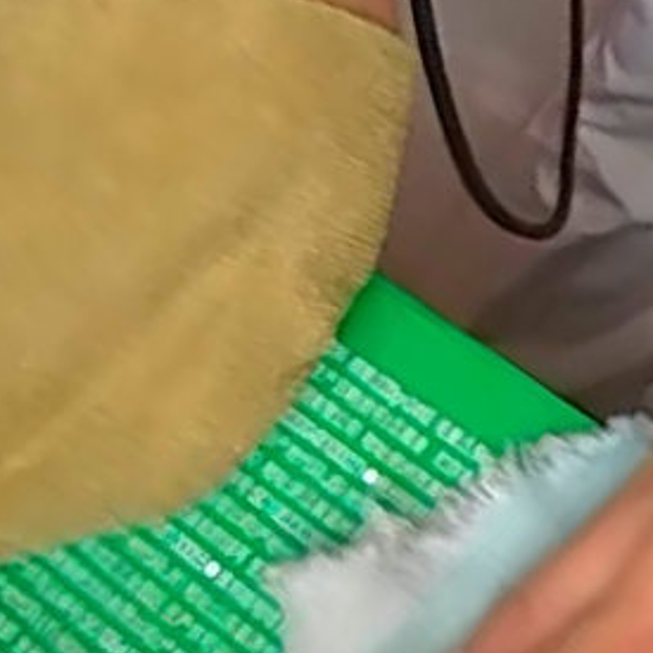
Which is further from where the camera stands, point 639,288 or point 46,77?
point 639,288

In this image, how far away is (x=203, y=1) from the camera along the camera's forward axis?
0.28 metres

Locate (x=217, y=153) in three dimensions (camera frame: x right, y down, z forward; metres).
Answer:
(-0.020, -0.032, 0.274)

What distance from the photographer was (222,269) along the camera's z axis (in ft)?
0.92

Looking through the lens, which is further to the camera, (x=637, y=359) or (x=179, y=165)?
(x=637, y=359)

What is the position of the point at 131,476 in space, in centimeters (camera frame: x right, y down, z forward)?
(-3.6, 2.8, 27.8)

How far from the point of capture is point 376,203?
0.946 ft

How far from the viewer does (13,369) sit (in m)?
0.27

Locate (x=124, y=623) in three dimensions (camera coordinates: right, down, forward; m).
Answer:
(-0.038, 0.056, 0.279)

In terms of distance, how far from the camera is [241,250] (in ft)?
0.92

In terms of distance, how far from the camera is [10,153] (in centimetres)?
28.2

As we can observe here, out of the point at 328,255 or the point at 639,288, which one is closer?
the point at 328,255

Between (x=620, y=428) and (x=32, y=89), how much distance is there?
13.0 cm

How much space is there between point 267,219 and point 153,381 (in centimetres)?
3.7

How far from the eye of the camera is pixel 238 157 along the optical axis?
0.902 ft

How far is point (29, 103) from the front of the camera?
28.4cm

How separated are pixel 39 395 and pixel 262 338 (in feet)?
0.14

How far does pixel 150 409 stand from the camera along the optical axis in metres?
0.28

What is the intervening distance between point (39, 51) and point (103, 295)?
5.1 cm

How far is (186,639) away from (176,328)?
0.190 feet
